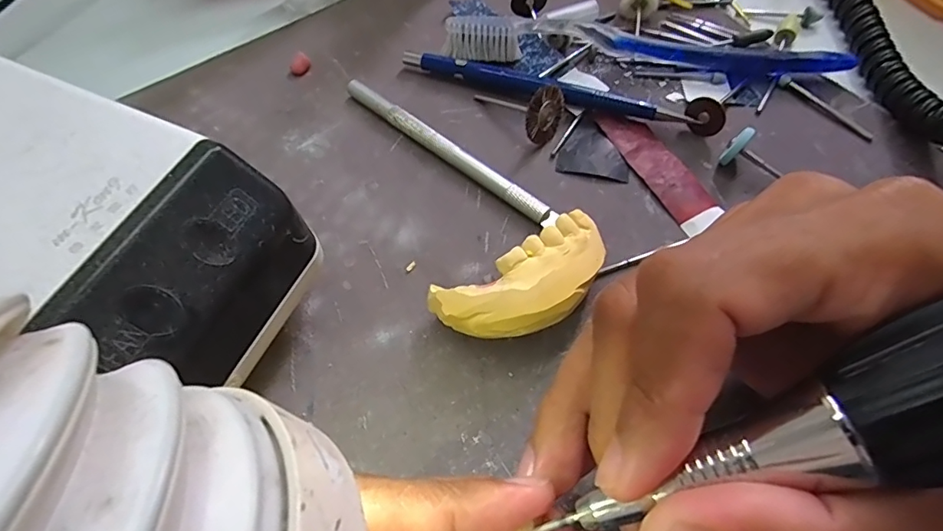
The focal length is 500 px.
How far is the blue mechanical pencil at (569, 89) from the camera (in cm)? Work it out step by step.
Opposite edges: (403, 53), (697, 122)
True size across the view ~ 14.1 cm
Apparent size = sqrt((697 - 403)**2 + (122 - 53)**2) = 302 px
Depth = focal length * true size / apparent size = 500 * 14.1 / 302 = 23.3 cm
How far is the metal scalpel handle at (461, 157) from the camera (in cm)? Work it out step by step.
Opposite edges: (348, 82), (554, 222)
True size across the view ~ 10.9 cm
Apparent size = sqrt((554 - 348)**2 + (222 - 82)**2) = 249 px
Depth = focal length * true size / apparent size = 500 * 10.9 / 249 = 21.9 cm
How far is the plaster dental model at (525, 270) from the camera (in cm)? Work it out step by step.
Opposite edges: (444, 325), (602, 240)
True size across the view ~ 6.3 cm
Apparent size = sqrt((602 - 444)**2 + (325 - 240)**2) = 179 px
Depth = focal length * true size / apparent size = 500 * 6.3 / 179 = 17.6 cm
